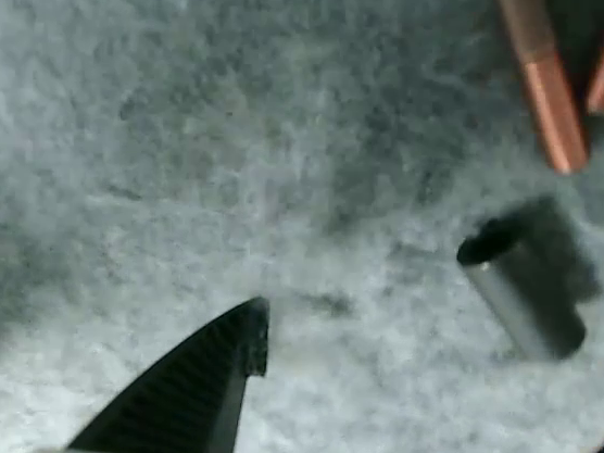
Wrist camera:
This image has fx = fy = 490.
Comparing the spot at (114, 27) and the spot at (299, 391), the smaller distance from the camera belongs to the spot at (114, 27).
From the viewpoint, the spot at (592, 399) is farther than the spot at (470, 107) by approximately 3.5 cm.
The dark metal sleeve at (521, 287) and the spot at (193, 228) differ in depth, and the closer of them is the dark metal sleeve at (521, 287).
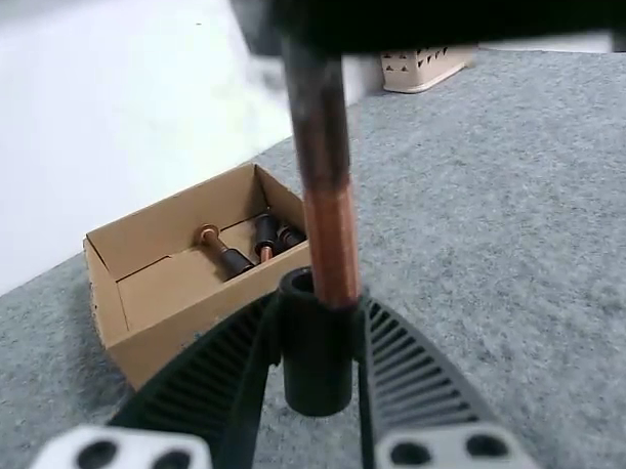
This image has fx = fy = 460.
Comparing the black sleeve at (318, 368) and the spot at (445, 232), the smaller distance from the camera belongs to the black sleeve at (318, 368).
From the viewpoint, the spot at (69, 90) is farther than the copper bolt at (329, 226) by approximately 34.3 cm.
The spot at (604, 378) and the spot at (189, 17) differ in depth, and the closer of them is the spot at (604, 378).
